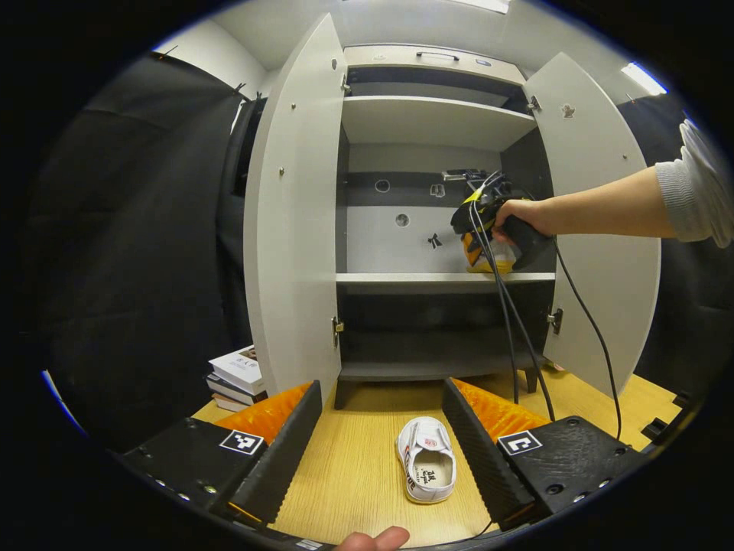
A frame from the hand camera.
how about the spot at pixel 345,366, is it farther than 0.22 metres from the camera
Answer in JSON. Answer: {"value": true}
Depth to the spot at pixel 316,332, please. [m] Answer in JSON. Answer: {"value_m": 0.316}
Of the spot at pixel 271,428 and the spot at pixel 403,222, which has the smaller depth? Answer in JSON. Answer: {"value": "spot at pixel 271,428"}
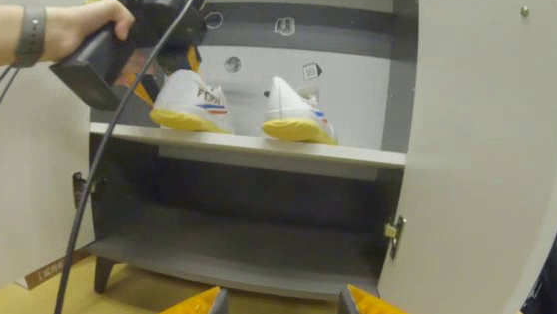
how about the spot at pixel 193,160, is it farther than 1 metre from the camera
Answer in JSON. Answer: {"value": false}
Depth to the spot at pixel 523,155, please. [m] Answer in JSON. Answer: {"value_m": 0.144}
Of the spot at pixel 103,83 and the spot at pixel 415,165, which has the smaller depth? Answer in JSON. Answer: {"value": "spot at pixel 103,83"}
